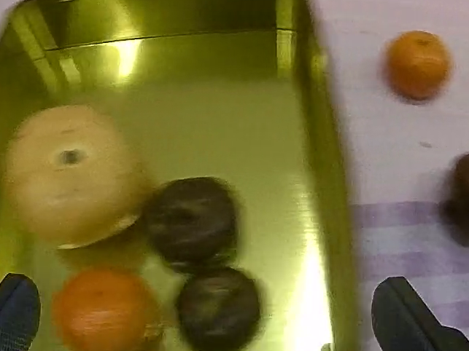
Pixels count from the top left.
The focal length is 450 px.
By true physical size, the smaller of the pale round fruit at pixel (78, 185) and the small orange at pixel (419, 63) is the small orange.
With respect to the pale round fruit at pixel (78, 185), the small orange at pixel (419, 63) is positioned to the right in the frame.
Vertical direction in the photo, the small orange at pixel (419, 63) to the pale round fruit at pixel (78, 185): down.
